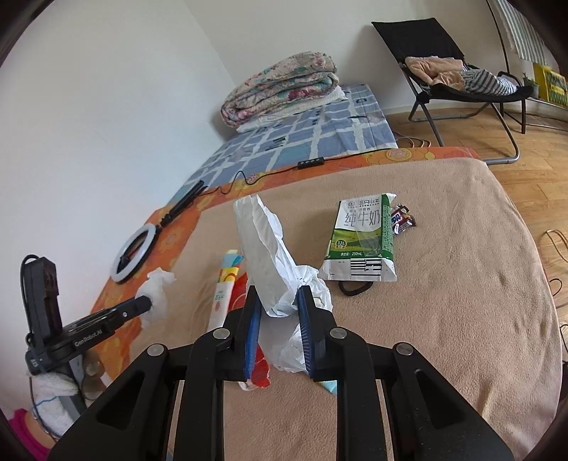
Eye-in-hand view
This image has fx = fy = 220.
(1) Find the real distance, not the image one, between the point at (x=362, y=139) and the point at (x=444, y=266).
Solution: 47.2 cm.
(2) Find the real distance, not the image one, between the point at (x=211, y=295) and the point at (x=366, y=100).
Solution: 105.4 cm.
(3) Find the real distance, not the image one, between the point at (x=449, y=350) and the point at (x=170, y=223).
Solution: 76.2 cm.
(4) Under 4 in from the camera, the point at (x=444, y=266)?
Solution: No.
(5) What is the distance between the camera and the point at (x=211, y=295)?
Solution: 33.7 cm.
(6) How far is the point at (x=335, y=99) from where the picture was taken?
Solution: 100.3 cm.
